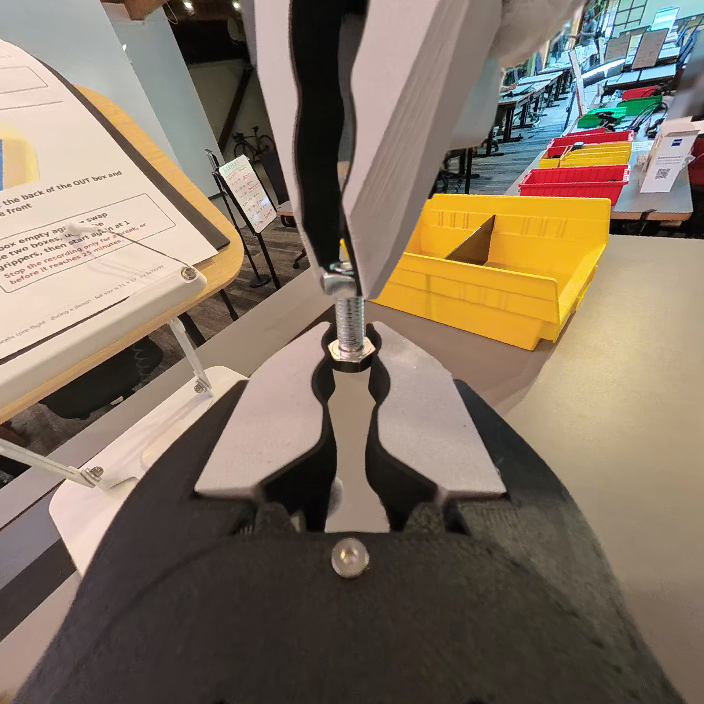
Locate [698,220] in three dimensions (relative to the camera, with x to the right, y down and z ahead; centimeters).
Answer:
(198.7, -75.1, 169.3)

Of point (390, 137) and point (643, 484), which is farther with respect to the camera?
point (643, 484)

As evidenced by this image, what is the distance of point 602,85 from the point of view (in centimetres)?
312.5

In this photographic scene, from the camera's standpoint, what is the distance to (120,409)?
0.403 m

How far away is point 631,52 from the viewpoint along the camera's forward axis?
3.649 meters

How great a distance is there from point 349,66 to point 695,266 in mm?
565

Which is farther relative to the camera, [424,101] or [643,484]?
[643,484]

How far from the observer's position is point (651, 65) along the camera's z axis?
139.13 inches

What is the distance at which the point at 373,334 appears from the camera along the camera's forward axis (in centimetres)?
12.1

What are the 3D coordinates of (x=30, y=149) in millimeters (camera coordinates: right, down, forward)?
(-257, -162, 236)

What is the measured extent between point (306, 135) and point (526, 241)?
477 millimetres

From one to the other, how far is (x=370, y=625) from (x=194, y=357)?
336mm

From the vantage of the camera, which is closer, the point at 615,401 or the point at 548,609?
the point at 548,609

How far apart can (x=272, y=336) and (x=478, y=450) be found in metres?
0.427

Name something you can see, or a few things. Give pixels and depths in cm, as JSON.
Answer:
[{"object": "nut", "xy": [337, 281], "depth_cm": 9.0}, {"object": "bolt", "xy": [349, 323], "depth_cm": 10.1}]

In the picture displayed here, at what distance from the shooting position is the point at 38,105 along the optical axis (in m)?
0.249

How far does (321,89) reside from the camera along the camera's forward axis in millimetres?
81

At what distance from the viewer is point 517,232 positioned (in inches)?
17.85
